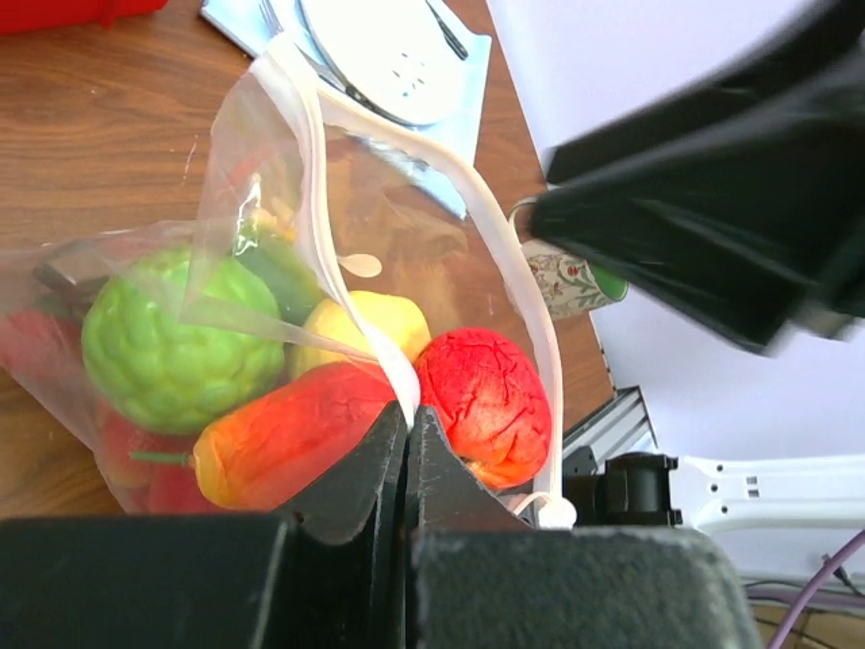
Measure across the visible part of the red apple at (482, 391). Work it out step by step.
Physical size ≈ 6.4 cm
Edge pixels: (446, 333), (534, 474)
Size in pixels = √((534 − 446)² + (474 − 333)²) = 166 px
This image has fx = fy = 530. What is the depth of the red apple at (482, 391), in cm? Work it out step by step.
Distance from the camera = focal length × physical size ÷ size in pixels = 530 × 6.4 ÷ 166 = 20.4 cm
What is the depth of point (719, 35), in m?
0.648
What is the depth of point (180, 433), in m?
0.216
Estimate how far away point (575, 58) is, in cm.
76.8
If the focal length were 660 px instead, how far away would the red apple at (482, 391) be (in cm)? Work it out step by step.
Distance from the camera = focal length × physical size ÷ size in pixels = 660 × 6.4 ÷ 166 = 25.4 cm
